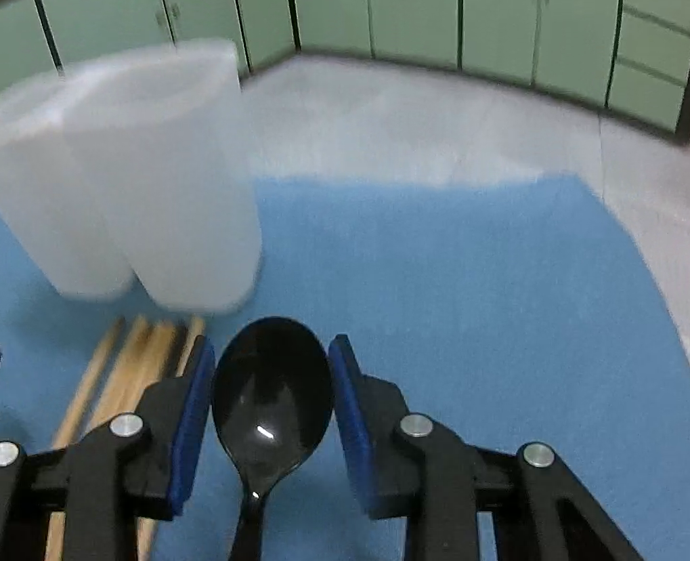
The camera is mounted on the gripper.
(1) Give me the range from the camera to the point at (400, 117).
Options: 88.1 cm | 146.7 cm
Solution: 146.7 cm
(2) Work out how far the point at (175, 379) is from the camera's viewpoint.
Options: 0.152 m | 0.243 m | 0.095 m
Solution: 0.095 m
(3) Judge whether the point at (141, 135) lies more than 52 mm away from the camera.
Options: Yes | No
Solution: Yes
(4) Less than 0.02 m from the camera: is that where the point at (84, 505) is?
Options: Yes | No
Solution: No
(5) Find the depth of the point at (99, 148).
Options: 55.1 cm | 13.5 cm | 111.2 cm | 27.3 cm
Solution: 13.5 cm
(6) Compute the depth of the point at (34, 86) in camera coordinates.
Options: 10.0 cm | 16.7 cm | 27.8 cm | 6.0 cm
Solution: 16.7 cm
